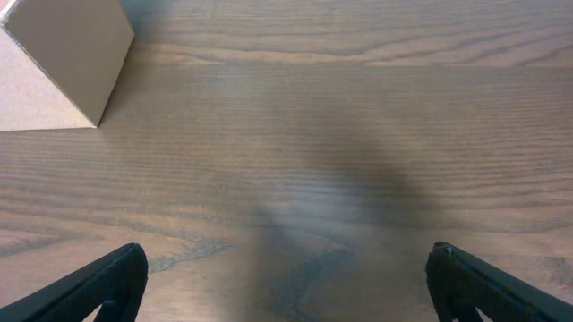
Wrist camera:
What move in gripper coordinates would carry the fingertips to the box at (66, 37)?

0.163 meters left, 0.065 meters up, 0.160 meters forward

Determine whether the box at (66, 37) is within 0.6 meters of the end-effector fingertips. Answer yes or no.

yes

